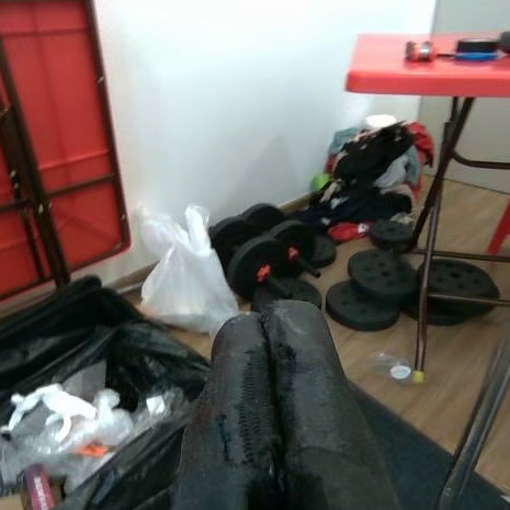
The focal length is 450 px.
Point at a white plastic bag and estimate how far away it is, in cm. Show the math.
Position in the image: (187, 294)
Edges: (188, 206), (190, 328)
Apparent span = sqrt((190 - 188)^2 + (328 - 206)^2) = 122 px
True span: about 34.0 cm
Distance = focal length * true span / apparent span = 450 * 34.0 / 122 = 125.4 cm
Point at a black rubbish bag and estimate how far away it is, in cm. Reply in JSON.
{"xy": [82, 327], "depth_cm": 89.9}
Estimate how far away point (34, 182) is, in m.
0.976
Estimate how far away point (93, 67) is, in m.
1.045
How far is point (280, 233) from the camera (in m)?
1.343
